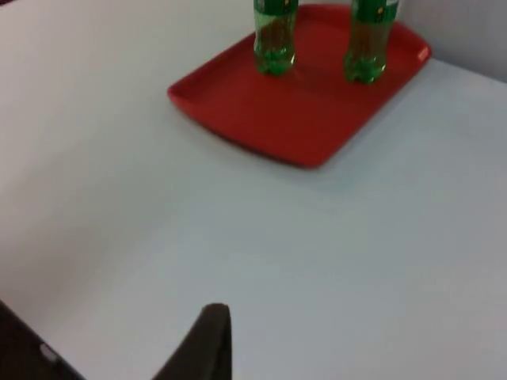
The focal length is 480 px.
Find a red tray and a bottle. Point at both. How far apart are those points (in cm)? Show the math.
Red tray: at (293, 118), depth ≈ 65.5 cm
Bottle: at (275, 15), depth ≈ 66.1 cm
Offset across the image ≈ 14.3 cm
Depth offset = 66.1 - 65.5 = 0.6 cm
Straight-line distance = √(offset across the image² + depth offset²) = √(14.3² + 0.6²) = 14.3 cm
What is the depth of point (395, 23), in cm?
76.8
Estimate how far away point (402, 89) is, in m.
0.702
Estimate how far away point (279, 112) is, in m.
0.665
